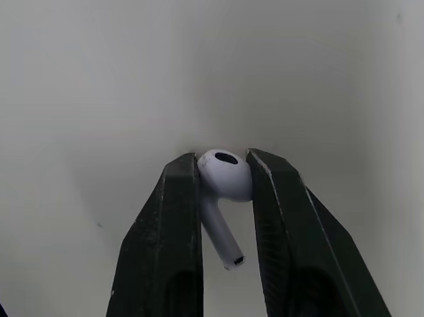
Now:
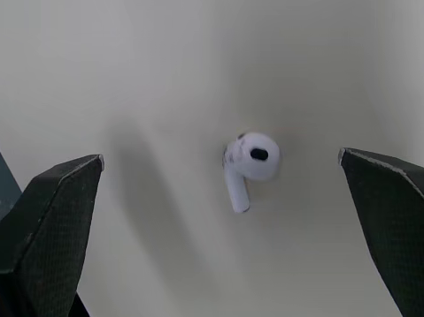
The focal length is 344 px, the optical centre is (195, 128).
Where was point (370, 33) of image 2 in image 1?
[347, 51]
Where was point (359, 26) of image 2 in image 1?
[335, 44]
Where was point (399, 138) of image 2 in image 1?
[380, 166]
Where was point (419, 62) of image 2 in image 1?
[400, 84]
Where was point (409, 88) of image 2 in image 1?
[390, 113]
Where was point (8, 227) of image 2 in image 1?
on the gripper
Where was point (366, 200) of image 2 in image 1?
on the gripper
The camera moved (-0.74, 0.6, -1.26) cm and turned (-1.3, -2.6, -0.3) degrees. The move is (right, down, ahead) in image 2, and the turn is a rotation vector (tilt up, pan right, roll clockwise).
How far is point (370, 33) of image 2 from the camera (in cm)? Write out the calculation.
Same point in image 1: (347, 51)
Lens distortion: small
Corrected for the turn = (347, 51) rotated by (1.3, 2.6, 0.3) degrees = (367, 42)
Disparity in y = 42 - 33 = 9 px, too small to triangulate
Estimated depth ≈ 9.7 cm
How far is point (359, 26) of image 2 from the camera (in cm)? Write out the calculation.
Same point in image 1: (335, 44)
Lens distortion: small
Corrected for the turn = (335, 44) rotated by (1.3, 2.6, 0.3) degrees = (355, 35)
Disparity in y = 35 - 26 = 9 px, too small to triangulate
Estimated depth ≈ 9.6 cm
